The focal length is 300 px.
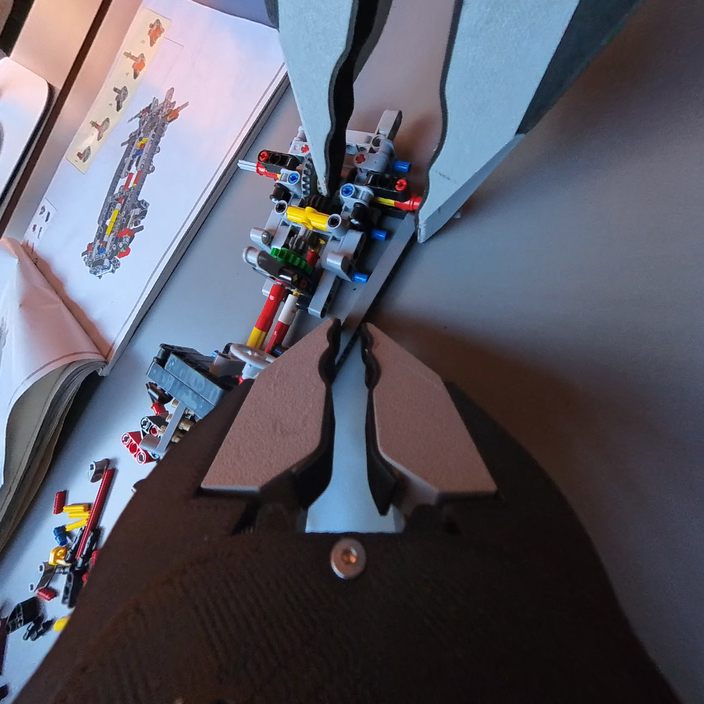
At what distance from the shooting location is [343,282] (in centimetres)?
16.4

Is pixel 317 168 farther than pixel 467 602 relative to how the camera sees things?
Yes

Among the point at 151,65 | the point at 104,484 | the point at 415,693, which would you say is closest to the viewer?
the point at 415,693

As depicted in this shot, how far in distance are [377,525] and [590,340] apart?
12.4cm

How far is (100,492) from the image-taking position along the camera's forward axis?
20.4cm

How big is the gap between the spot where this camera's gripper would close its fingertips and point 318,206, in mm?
60

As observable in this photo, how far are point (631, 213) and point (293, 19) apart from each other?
0.143 metres

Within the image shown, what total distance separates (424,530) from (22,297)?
32.8cm

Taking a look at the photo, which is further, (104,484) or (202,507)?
(104,484)

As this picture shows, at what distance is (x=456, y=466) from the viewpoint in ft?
0.226

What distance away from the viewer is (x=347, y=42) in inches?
3.45

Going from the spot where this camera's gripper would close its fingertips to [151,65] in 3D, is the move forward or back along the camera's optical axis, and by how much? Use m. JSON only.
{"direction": "forward", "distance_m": 0.093}

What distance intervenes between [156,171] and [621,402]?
31.9 centimetres

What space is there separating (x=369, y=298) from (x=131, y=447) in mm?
156

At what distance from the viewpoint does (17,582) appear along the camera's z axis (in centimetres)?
23.0

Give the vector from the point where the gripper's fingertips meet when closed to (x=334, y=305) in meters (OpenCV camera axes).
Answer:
(-0.010, -0.011, 0.012)

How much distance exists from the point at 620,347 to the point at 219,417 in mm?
149

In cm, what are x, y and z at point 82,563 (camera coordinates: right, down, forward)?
(-18.2, 14.3, 19.9)

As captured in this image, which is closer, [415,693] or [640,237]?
[415,693]

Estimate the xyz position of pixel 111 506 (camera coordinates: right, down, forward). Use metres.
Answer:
(-0.166, 0.107, 0.205)

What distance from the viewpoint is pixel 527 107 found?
82 mm

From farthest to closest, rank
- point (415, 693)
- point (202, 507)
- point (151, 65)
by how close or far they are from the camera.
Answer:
1. point (151, 65)
2. point (202, 507)
3. point (415, 693)

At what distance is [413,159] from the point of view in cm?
15.7

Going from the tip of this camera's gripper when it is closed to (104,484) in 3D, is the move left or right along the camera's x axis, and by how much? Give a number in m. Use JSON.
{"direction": "left", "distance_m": 0.171}

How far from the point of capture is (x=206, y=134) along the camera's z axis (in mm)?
212

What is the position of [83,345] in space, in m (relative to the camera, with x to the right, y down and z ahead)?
(-0.193, -0.004, 0.212)

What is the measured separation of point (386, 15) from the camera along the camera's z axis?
12.3 centimetres
